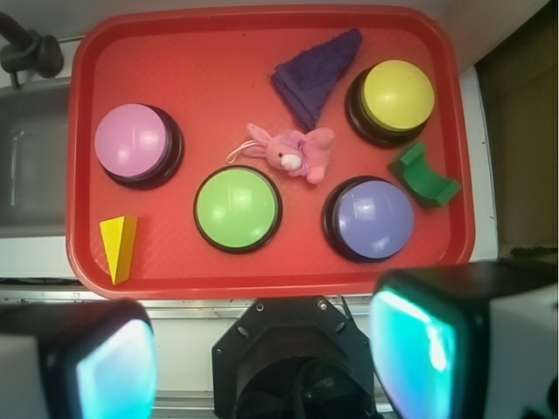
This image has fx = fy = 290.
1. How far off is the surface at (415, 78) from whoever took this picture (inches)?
10.4 inches or so.
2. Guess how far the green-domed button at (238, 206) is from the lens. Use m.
The depth is 0.269 meters.
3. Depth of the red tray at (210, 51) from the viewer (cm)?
Close to 31.1 centimeters.
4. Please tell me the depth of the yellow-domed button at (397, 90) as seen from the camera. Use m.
0.265 meters, roughly.
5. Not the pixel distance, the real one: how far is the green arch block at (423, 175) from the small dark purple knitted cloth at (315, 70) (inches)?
Roughly 6.0 inches in a straight line.
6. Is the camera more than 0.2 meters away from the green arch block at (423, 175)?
yes
